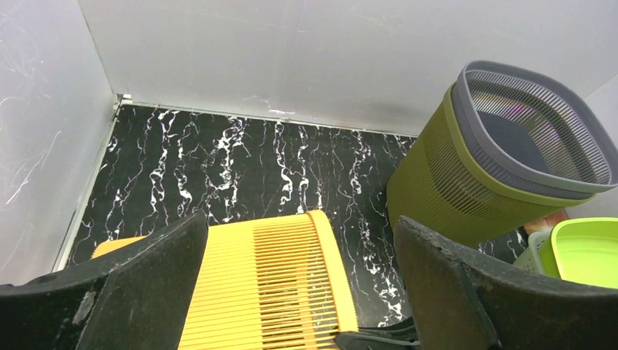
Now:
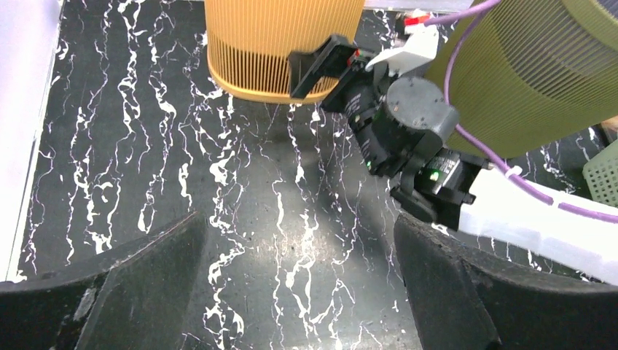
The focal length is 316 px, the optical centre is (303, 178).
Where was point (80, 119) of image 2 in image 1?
[117, 198]
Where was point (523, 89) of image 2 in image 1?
[446, 205]
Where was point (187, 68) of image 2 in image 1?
[204, 164]
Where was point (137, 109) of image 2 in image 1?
[162, 193]
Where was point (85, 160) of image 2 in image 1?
[116, 231]
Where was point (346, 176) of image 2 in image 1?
hidden
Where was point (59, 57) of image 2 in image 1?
[109, 149]
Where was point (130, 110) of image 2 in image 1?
[157, 194]
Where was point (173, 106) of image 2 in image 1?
[190, 193]
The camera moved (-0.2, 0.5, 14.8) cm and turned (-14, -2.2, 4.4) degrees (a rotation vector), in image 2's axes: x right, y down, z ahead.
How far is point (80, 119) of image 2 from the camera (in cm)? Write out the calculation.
Match in image 1: (117, 198)
Lens distortion: small
With the camera's turn undone = (117, 198) rotated by (14, 2.2, -4.4) degrees = (131, 134)
Parallax in x = 131 - 80 = 51 px
Pixels from centre = 131 - 303 = -172 px
Depth = (focal length × move right - pixels from centre × move ahead) / parallax = (316 × (-0.2) - (-172) × 14.8) / 51 = (-63.2 - (-2545.6)) / 51 = 2482.4 / 51 = 48.7 cm
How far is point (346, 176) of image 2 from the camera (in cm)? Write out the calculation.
Match in image 1: hidden, so can't triangulate
Depth by eye ≈ 51.7 cm
